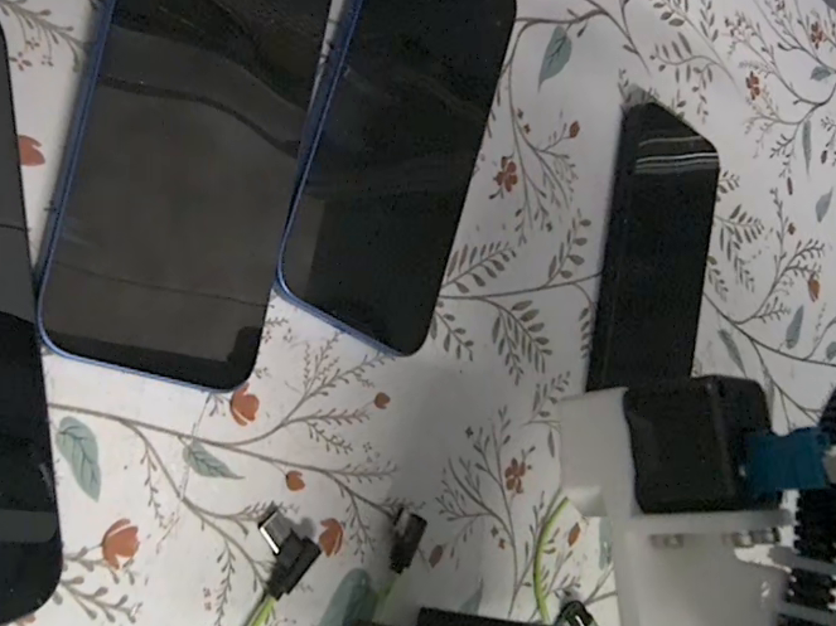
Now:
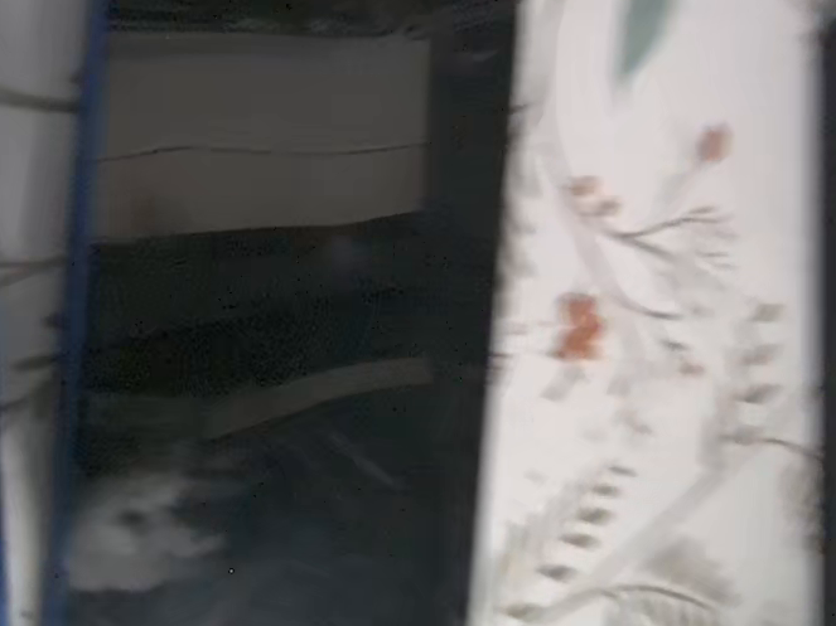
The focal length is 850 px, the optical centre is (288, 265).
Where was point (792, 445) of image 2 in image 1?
[586, 294]
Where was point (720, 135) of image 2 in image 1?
[576, 127]
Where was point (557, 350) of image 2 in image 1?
[496, 178]
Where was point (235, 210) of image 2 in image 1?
[403, 31]
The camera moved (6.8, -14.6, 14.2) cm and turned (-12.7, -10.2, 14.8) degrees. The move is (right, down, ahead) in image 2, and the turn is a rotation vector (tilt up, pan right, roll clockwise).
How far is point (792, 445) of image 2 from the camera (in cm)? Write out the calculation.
In image 1: (586, 294)
Lens distortion: small, but non-square pixels can throw off triangulation
Depth: about 19.2 cm
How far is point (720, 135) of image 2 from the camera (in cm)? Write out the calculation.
In image 1: (576, 127)
Lens distortion: small
Corrected for the turn = (576, 127) rotated by (12.7, 10.2, -14.8) degrees = (707, -200)
Shift in y = -200 - 135 = -335 px
Pixels from centre = -200 - 265 = -465 px
Depth = (focal length * move down - pixels from centre * move ahead) / shift = (850 * (-14.6) - (-465) * 14.2) / (-335) = (-12410 - (-6603)) / (-335) = -5807 / (-335) = 17.3 cm
